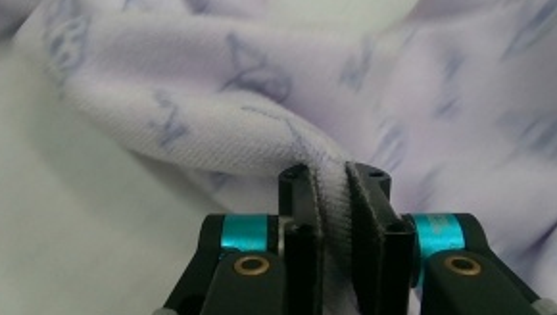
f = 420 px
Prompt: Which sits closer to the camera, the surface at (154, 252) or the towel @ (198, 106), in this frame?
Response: the towel @ (198, 106)

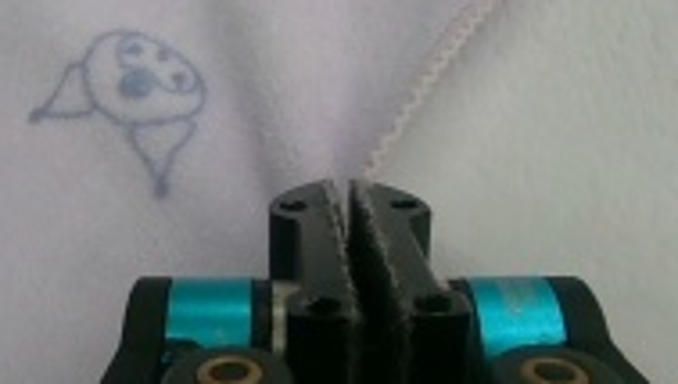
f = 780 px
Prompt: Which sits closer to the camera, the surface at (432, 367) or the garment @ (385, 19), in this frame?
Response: the surface at (432, 367)

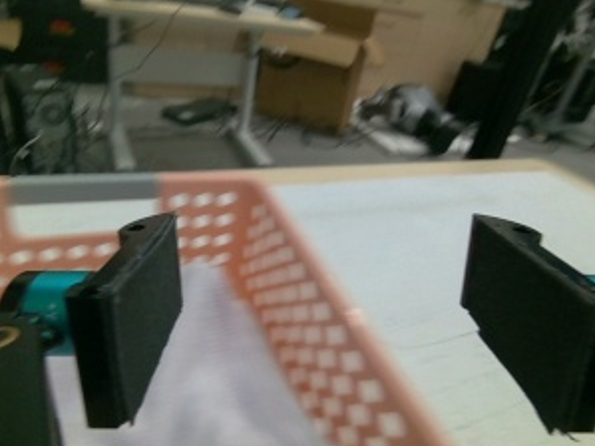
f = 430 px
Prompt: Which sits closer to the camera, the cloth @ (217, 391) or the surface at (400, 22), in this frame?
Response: the cloth @ (217, 391)

